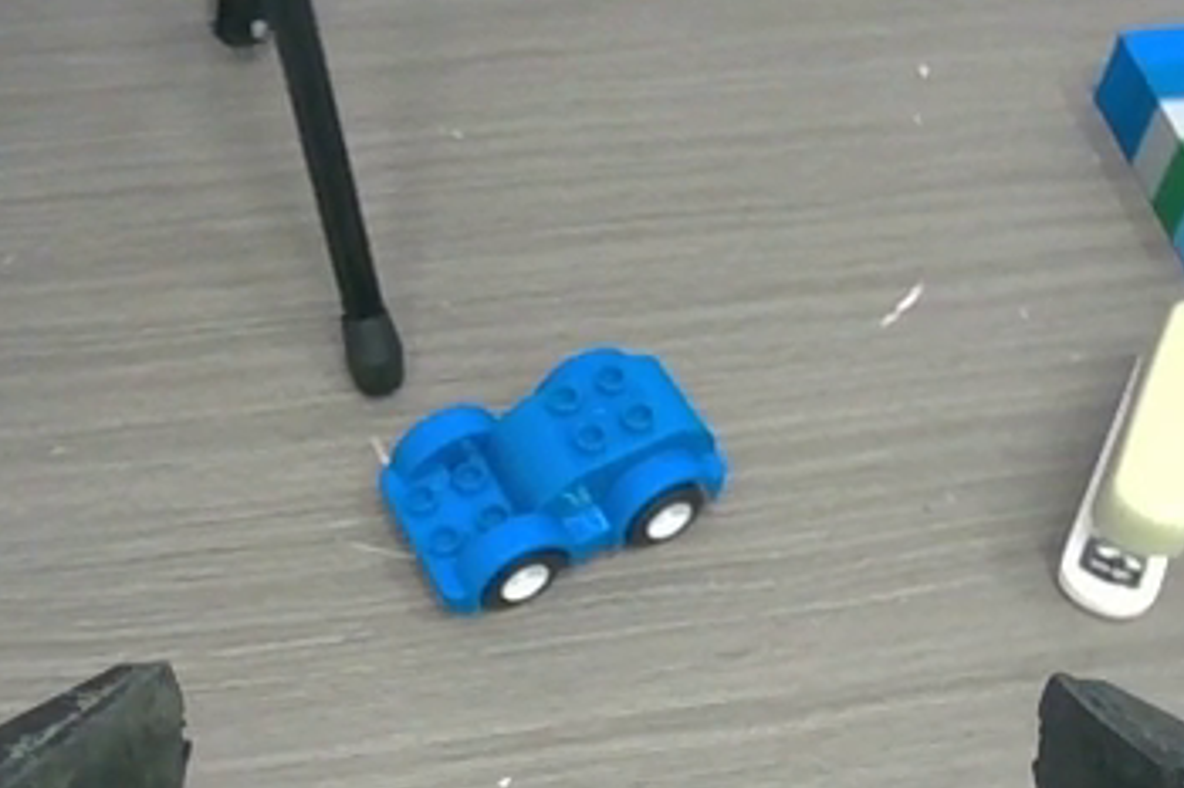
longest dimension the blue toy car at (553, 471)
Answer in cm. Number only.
9.4
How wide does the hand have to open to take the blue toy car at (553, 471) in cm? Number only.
5.0
